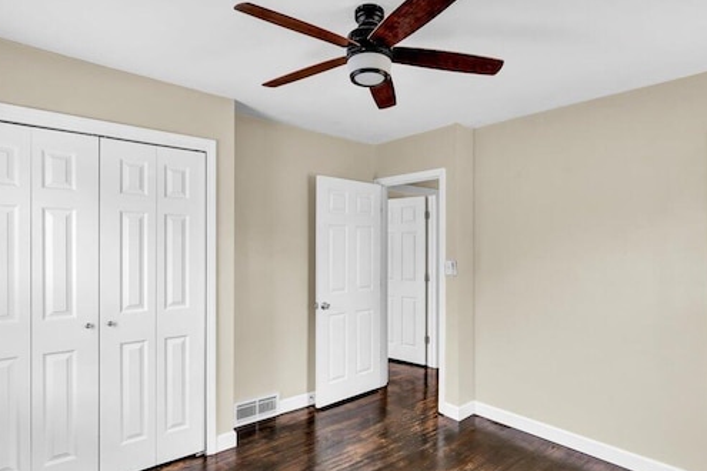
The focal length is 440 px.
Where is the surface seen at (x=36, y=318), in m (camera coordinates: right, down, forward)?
(-1.72, 0.46, 2.42)

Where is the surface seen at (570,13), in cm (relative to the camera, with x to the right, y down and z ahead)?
(100, -102, 203)

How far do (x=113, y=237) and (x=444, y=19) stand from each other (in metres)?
2.22

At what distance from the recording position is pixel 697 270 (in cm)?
255

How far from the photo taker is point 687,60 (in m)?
2.45

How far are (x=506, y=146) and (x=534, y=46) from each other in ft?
4.29

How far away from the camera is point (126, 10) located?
6.90ft

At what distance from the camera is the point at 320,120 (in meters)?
3.70

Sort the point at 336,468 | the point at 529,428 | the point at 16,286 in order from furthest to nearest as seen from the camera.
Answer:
the point at 529,428
the point at 336,468
the point at 16,286

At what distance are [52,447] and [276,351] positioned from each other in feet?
5.46

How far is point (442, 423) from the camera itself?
3.52m

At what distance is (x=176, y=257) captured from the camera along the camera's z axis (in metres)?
2.92

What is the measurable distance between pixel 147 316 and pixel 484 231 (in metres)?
2.66

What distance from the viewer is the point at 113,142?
272cm

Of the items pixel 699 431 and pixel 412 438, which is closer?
pixel 699 431

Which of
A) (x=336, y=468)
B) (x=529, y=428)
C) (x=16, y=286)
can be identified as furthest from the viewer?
(x=529, y=428)

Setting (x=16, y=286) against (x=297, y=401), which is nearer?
(x=16, y=286)

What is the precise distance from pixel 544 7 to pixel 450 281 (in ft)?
7.26

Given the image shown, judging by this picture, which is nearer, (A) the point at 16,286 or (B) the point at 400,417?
(A) the point at 16,286

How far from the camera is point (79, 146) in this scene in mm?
2592

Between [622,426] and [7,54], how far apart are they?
4276 millimetres

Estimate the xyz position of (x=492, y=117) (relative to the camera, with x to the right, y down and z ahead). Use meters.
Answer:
(1.13, -0.95, 3.55)

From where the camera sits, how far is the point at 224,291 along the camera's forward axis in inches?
123
